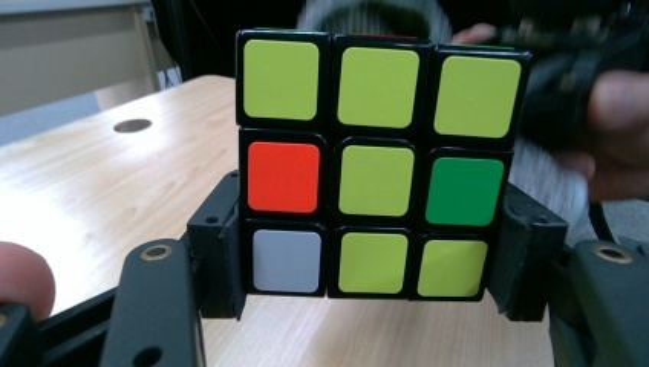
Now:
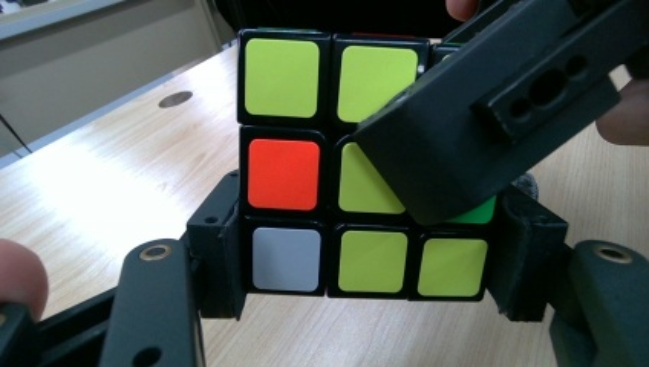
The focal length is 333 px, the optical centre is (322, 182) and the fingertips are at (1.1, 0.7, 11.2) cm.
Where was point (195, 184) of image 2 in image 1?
[166, 212]
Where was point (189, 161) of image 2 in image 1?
[157, 188]
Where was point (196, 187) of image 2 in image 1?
[167, 216]
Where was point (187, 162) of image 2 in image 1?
[155, 189]
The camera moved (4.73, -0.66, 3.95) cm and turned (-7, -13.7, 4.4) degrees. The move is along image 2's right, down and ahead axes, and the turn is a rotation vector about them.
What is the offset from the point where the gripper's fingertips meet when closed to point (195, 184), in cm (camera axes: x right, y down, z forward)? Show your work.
Same point in image 1: (166, 212)
Lens distortion: small
With the camera's turn undone = (166, 212) rotated by (7, 13.7, -4.4) degrees = (256, 178)
Disparity in x = 256 − 195 = 61 px
Pixels from centre = 256 − 322 = -66 px
Depth = (focal length × move right − pixels from centre × move ahead) ÷ disparity = (333 × 4.73 − (-66) × 3.95) ÷ 61 = (1575.09 − (-260.7)) ÷ 61 = 1835.79 ÷ 61 = 30.1 cm
Right of the camera = (x − centre x) × depth ÷ focal length = (195 − 322) × 30.1 ÷ 333 = -11.5 cm
Down from the camera = (y − centre y) × depth ÷ focal length = (184 − 182) × 30.1 ÷ 333 = 0.2 cm
Offset = (right, down, depth) − fingertips = (-11.5, 0.2, 30.1) − (1.1, 0.7, 11.2) = (-12.6, -0.5, 18.9) cm
If I closed now, would that point be between the fingertips? no
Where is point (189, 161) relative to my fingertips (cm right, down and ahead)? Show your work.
Same point in image 1: (157, 188)
Lens distortion: small
With the camera's turn undone = (157, 188) rotated by (7, 13.7, -4.4) degrees = (246, 157)
Disparity in x = 246 − 189 = 57 px
Pixels from centre = 246 − 322 = -76 px
Depth = (focal length × move right − pixels from centre × move ahead) ÷ disparity = (333 × 4.73 − (-76) × 3.95) ÷ 57 = (1575.09 − (-300.2)) ÷ 57 = 1875.29 ÷ 57 = 32.9 cm
Right of the camera = (x − centre x) × depth ÷ focal length = (189 − 322) × 32.9 ÷ 333 = -13.1 cm
Down from the camera = (y − centre y) × depth ÷ focal length = (161 − 182) × 32.9 ÷ 333 = -2.1 cm
Offset = (right, down, depth) − fingertips = (-13.1, -2.1, 32.9) − (1.1, 0.7, 11.2) = (-14.2, -2.8, 21.7) cm
If I closed now, would that point be between the fingertips? no
